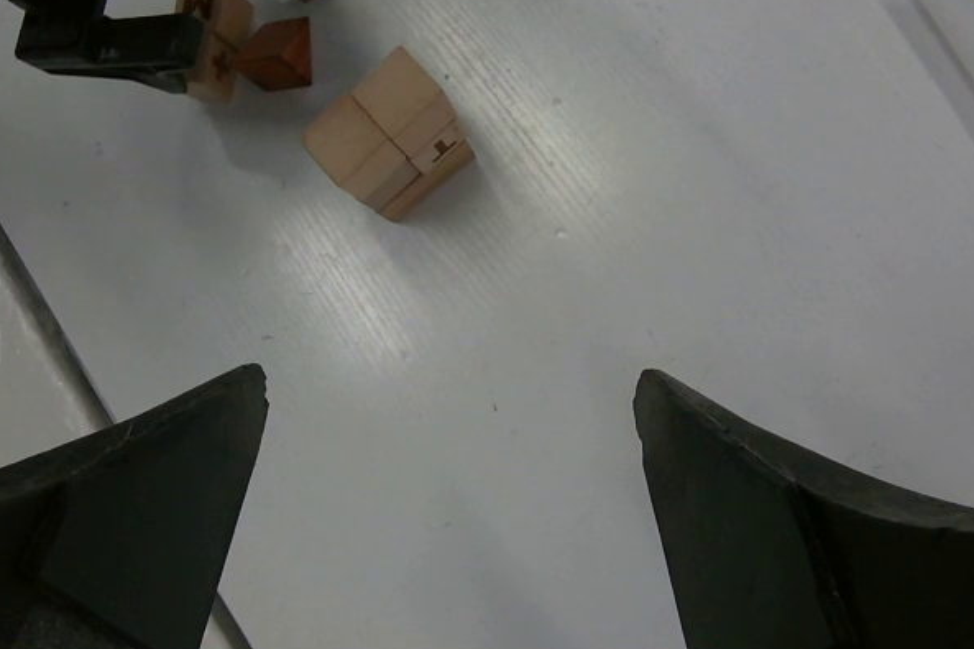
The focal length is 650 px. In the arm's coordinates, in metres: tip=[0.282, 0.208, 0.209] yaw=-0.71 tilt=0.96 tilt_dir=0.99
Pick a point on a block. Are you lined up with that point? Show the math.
Block: at (273, 58)
Spot straight below the gripper: (533, 363)
Gap right in the picture: about -0.132 m
Gap up in the picture: about 0.160 m
Picture right, in the arm's axes = (cos(yaw), sin(yaw)) = (cos(-0.71), sin(-0.71)) = (0.758, -0.652)
Picture up, in the arm's axes = (-sin(yaw), cos(yaw)) = (0.652, 0.758)
Move = gap right * picture right + gap up * picture up = -0.132 * (0.758, -0.652) + 0.160 * (0.652, 0.758) = (0.004, 0.207) m
Goal = tip + move = (0.282, 0.208) + (0.004, 0.207) = (0.286, 0.415) m
Distance to move = sqrt(0.004^2 + 0.207^2) = 0.207 m
Lined up (within 0.02 m)? 0.207 >= 0.02, so no
